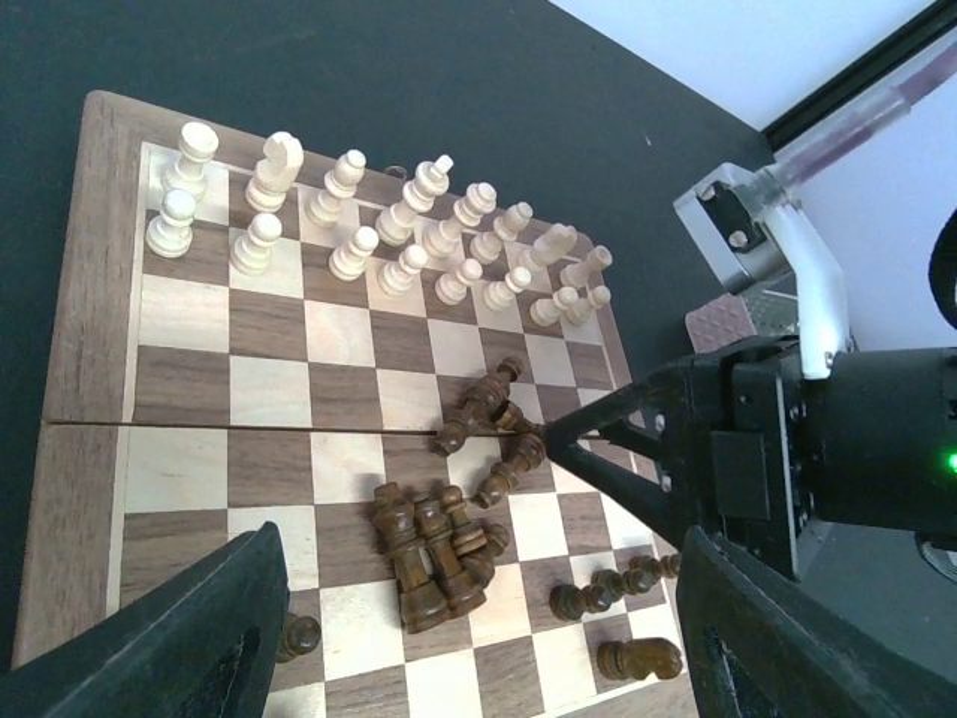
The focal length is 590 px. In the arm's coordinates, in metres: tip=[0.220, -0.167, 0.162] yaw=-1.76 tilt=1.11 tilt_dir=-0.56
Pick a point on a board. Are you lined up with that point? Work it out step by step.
Board: at (266, 397)
Going straight down, the gripper lands at: (246, 631)
Gap right in the picture ~ -0.010 m (measured parallel to the ground, though from here the point appears right of the landing spot)
Gap up in the picture ~ 0.082 m
Picture right, in the arm's axes = (cos(yaw), sin(yaw)) = (cos(-1.76), sin(-1.76)) = (-0.188, -0.982)
Picture up, in the arm's axes = (-sin(yaw), cos(yaw)) = (0.982, -0.188)
Move = gap right * picture right + gap up * picture up = -0.010 * (-0.188, -0.982) + 0.082 * (0.982, -0.188) = (0.082, -0.006) m
Target = tip + move = (0.220, -0.167) + (0.082, -0.006) = (0.302, -0.173) m
Length of the move = sqrt(0.082**2 + (-0.006)**2) = 0.082 m
Lined up (within 0.02 m)? 0.082 >= 0.02, so no
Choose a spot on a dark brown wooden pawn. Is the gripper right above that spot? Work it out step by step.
Dark brown wooden pawn: at (636, 658)
Going straight down, the gripper lands at: (246, 631)
Gap right in the picture ~ 0.158 m
Gap up in the picture ~ -0.001 m
Picture right, in the arm's axes = (cos(yaw), sin(yaw)) = (cos(-1.76), sin(-1.76)) = (-0.188, -0.982)
Picture up, in the arm's axes = (-sin(yaw), cos(yaw)) = (0.982, -0.188)
Move = gap right * picture right + gap up * picture up = 0.158 * (-0.188, -0.982) + (-0.001) * (0.982, -0.188) = (-0.031, -0.155) m
Target = tip + move = (0.220, -0.167) + (-0.031, -0.155) = (0.189, -0.322) m
Length of the move = sqrt((-0.031)**2 + (-0.155)**2) = 0.158 m
Lined up (within 0.02 m)? 0.158 >= 0.02, so no
